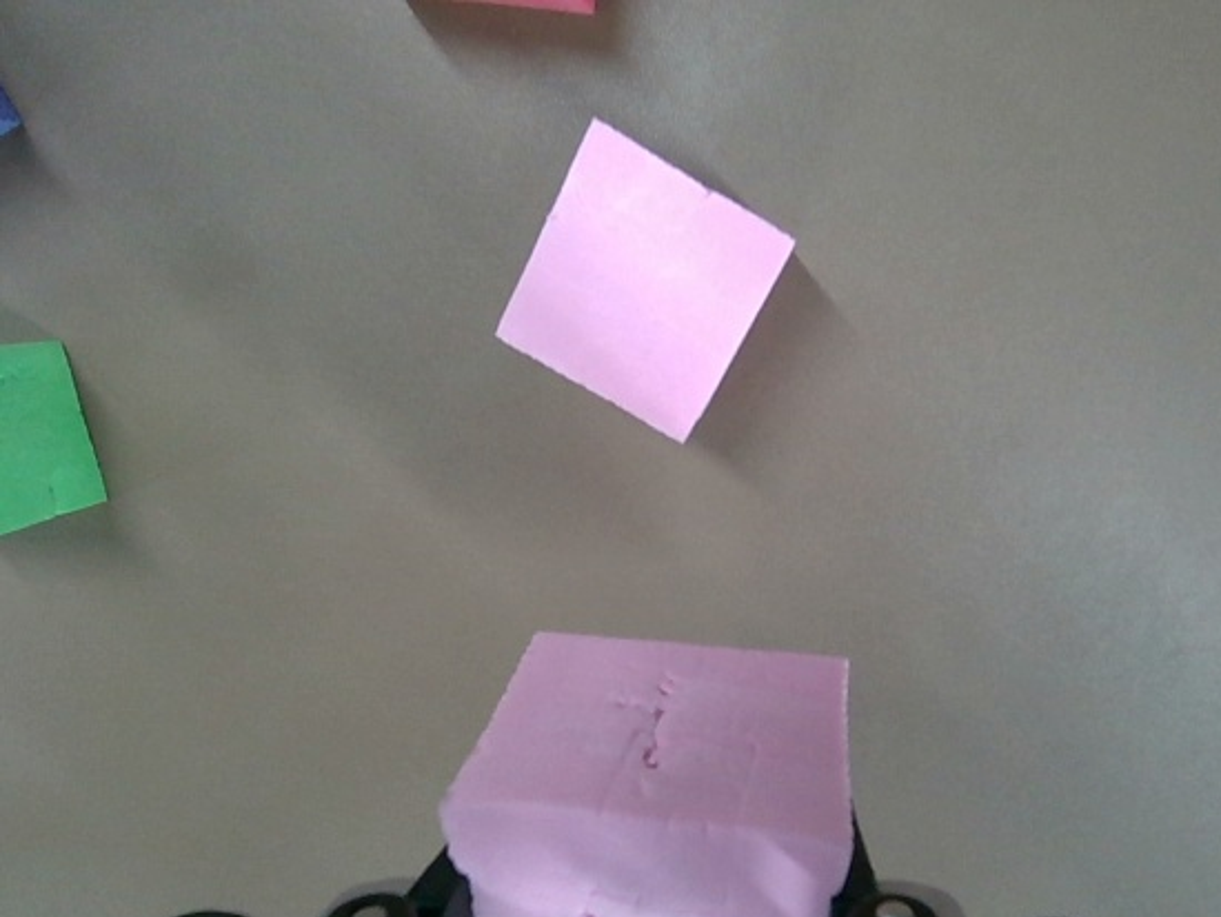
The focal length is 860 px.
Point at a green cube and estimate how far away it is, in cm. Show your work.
Location: (43, 438)
Edges: (54, 340), (54, 518)
Size in pixels = 518 - 340 = 178 px
True size ≈ 6.4 cm
Depth = focal length * true size / size in pixels = 860 * 6.4 / 178 = 30.9 cm
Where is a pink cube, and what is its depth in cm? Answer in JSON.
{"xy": [656, 769], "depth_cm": 13.9}
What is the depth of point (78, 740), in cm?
35.8
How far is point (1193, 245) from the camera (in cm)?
26.9
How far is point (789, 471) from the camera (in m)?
0.301
